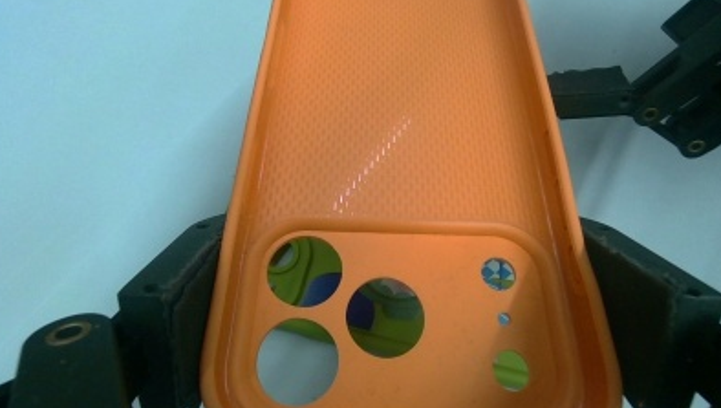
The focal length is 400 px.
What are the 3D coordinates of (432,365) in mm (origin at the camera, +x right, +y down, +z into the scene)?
(13, 29, 71)

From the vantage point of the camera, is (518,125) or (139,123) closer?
(518,125)

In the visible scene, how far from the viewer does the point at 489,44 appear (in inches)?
4.23

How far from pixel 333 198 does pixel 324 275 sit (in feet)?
0.265

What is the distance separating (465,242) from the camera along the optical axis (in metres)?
0.082

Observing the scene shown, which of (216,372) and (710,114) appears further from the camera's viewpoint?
(710,114)

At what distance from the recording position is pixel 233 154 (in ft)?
0.641

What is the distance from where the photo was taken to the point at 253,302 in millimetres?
75

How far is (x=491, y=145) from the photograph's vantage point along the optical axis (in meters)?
0.093

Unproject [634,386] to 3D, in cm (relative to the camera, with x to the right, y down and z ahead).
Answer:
(4.6, 3.1, 6.5)

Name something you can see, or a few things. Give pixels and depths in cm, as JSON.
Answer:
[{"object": "orange case", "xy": [403, 174], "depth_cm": 8.9}]

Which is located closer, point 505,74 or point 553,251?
point 553,251

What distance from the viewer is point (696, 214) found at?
7.66 inches

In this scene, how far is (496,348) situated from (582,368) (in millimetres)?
15

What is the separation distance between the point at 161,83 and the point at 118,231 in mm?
85

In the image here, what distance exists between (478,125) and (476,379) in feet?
0.187

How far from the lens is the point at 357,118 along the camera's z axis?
9.6 centimetres

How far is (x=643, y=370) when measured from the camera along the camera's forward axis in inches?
2.50
